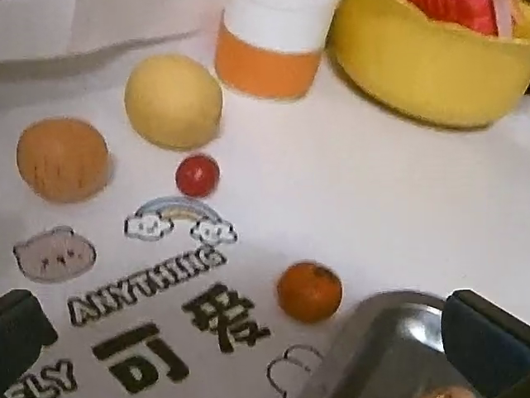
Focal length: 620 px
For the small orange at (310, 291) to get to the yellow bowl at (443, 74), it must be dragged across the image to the right.
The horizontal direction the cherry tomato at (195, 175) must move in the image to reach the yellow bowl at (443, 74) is right.
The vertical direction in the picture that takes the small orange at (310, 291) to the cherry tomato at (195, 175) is up.
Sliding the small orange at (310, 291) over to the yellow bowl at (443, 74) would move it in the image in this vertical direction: up.
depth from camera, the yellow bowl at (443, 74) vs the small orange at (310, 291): farther
